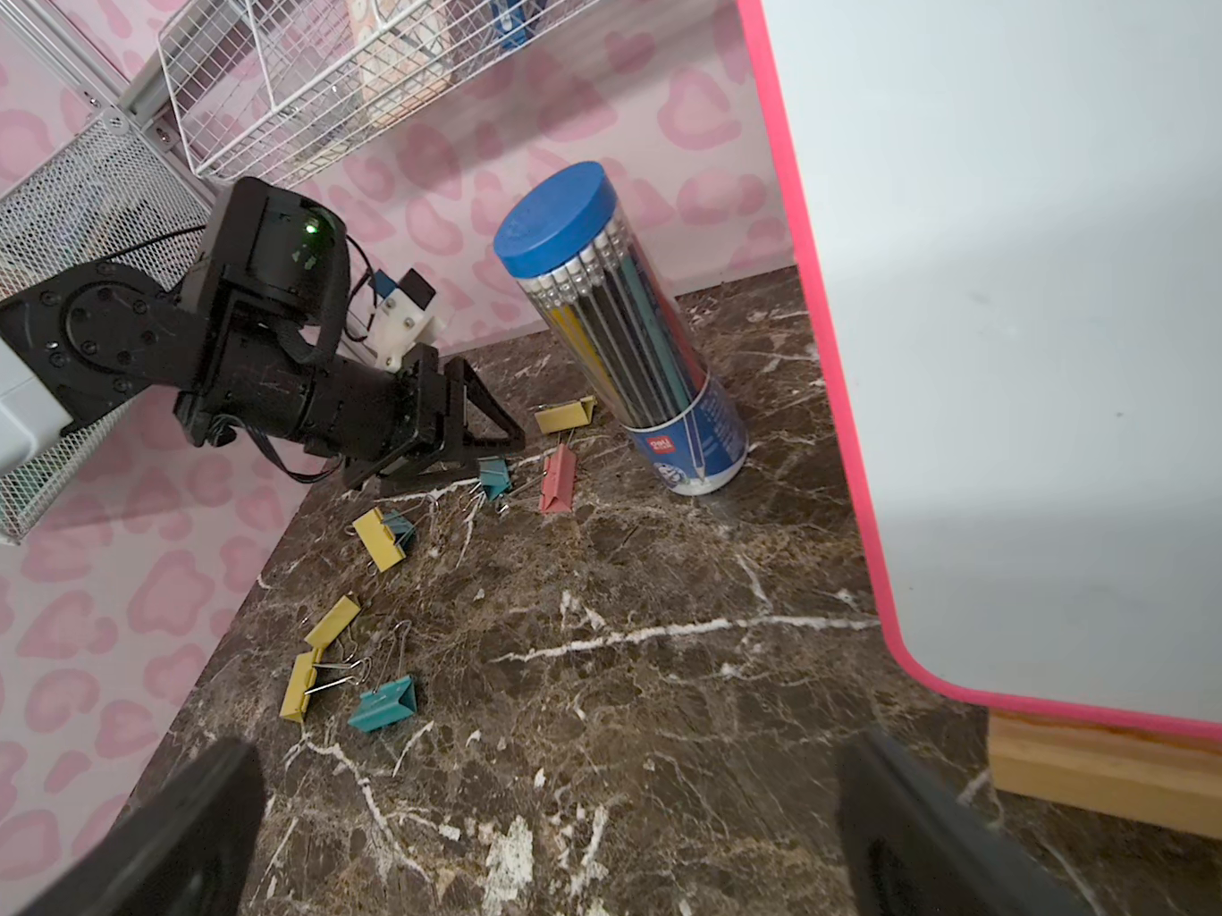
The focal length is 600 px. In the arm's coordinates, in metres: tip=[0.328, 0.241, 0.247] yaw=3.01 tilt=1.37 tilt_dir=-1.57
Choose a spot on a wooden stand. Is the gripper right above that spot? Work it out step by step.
Wooden stand: at (1216, 804)
Spot straight below the gripper: below the picture
Offset right in the picture ≈ 0.110 m
Offset up in the picture ≈ 0.027 m
Picture right, in the arm's axes = (cos(yaw), sin(yaw)) = (cos(3.01), sin(3.01)) = (-0.991, 0.131)
Picture up, in the arm's axes = (-sin(yaw), cos(yaw)) = (-0.131, -0.991)
Move = offset right × picture right + offset up × picture up = 0.110 × (-0.991, 0.131) + 0.027 × (-0.131, -0.991) = (-0.113, -0.012) m
Goal = tip + move = (0.328, 0.241) + (-0.113, -0.012) = (0.215, 0.229) m
Distance to move = √((-0.113)² + (-0.012)²) = 0.114 m
Lined up (within 0.02 m)? 0.114 ≥ 0.02, so no
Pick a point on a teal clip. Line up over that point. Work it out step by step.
Teal clip: at (387, 704)
Spot straight below the gripper: below the picture
Offset right in the picture ≈ -0.278 m
Offset up in the picture ≈ 0.174 m
Picture right, in the arm's axes = (cos(yaw), sin(yaw)) = (cos(3.01), sin(3.01)) = (-0.991, 0.131)
Picture up, in the arm's axes = (-sin(yaw), cos(yaw)) = (-0.131, -0.991)
Move = offset right × picture right + offset up × picture up = -0.278 × (-0.991, 0.131) + 0.174 × (-0.131, -0.991) = (0.253, -0.209) m
Goal = tip + move = (0.328, 0.241) + (0.253, -0.209) = (0.581, 0.032) m
Distance to move = √(0.253² + (-0.209)²) = 0.328 m
Lined up before moving (within 0.02 m)? 0.328 ≥ 0.02, so no
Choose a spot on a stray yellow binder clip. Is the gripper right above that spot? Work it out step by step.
Stray yellow binder clip: at (560, 417)
Spot straight below the gripper: below the picture
Offset right in the picture ≈ -0.117 m
Offset up in the picture ≈ 0.369 m
Picture right, in the arm's axes = (cos(yaw), sin(yaw)) = (cos(3.01), sin(3.01)) = (-0.991, 0.131)
Picture up, in the arm's axes = (-sin(yaw), cos(yaw)) = (-0.131, -0.991)
Move = offset right × picture right + offset up × picture up = -0.117 × (-0.991, 0.131) + 0.369 × (-0.131, -0.991) = (0.068, -0.381) m
Goal = tip + move = (0.328, 0.241) + (0.068, -0.381) = (0.396, -0.140) m
Distance to move = √(0.068² + (-0.381)²) = 0.387 m
Lined up (within 0.02 m)? 0.387 ≥ 0.02, so no
